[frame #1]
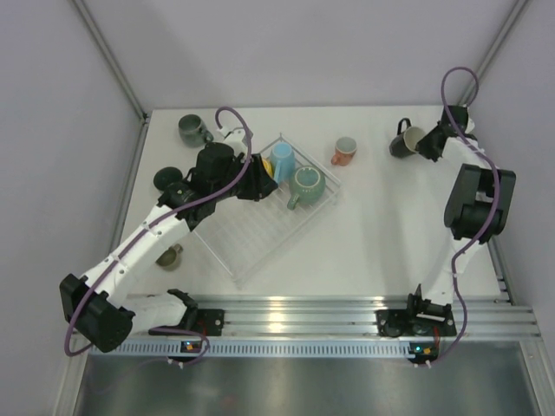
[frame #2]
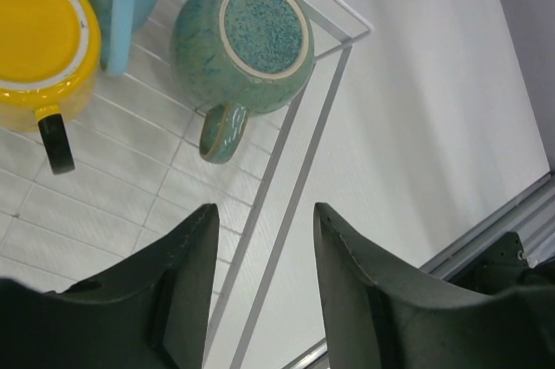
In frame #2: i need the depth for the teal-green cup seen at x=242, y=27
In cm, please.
26.4 centimetres

